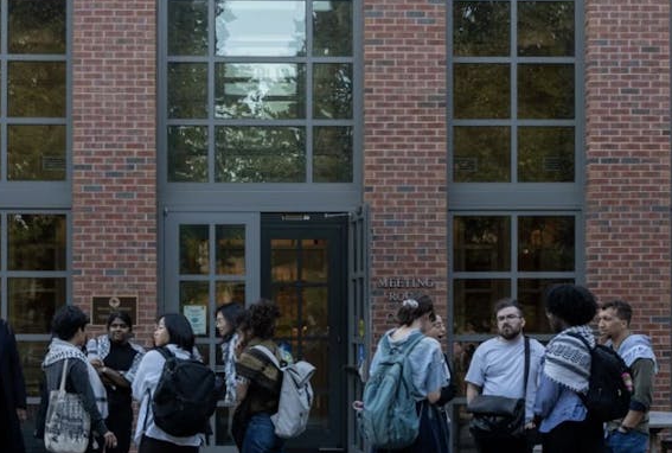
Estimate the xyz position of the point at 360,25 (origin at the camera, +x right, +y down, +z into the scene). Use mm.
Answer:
(244, -1964, 13873)

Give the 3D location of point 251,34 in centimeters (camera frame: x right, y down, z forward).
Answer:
(-83, -189, 1396)

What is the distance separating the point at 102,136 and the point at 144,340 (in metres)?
1.99

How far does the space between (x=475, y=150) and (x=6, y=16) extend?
15.7 ft

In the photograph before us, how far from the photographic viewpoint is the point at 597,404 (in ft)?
27.9

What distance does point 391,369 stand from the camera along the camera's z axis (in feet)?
28.9

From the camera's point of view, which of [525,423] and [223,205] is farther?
[223,205]

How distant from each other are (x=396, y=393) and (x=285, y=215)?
212 inches

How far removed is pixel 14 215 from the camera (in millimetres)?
13631

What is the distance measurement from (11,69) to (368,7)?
3528mm

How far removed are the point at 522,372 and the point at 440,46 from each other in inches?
186

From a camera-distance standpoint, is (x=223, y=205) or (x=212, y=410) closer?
(x=212, y=410)

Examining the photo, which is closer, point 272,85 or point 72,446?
point 72,446

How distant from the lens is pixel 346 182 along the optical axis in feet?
45.7

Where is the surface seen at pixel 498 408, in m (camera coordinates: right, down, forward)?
(1.10, 1.24, 9.81)

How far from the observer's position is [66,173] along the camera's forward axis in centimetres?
1366

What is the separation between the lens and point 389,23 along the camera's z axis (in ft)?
44.9

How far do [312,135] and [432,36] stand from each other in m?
1.51

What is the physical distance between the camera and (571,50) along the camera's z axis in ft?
46.5

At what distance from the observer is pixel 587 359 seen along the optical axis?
8.55 meters

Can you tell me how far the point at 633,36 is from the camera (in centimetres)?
1392
